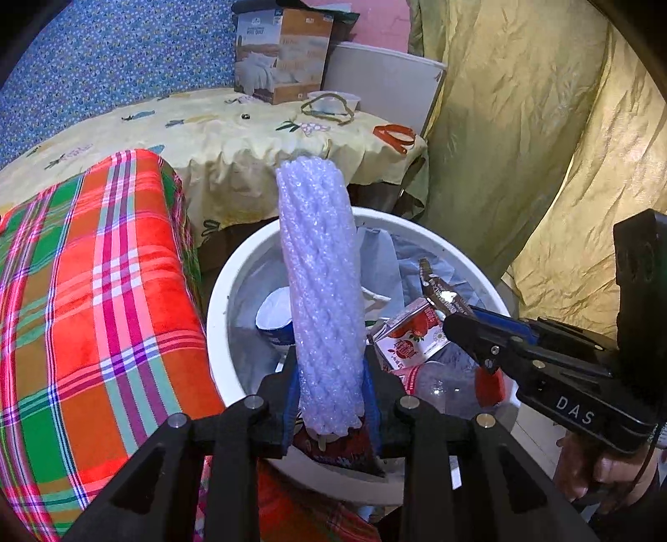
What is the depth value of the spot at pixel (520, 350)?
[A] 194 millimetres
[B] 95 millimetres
[B] 95 millimetres

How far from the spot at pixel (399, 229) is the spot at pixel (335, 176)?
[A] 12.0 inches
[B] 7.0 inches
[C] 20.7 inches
[B] 7.0 inches

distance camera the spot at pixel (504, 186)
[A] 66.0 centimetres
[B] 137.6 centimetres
[A] 66.0 centimetres

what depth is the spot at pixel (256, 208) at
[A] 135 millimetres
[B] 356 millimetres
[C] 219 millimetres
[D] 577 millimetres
[D] 577 millimetres

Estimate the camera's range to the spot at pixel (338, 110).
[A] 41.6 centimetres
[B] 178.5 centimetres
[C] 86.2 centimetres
[C] 86.2 centimetres

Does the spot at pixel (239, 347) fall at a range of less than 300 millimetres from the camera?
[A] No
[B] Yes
[B] Yes

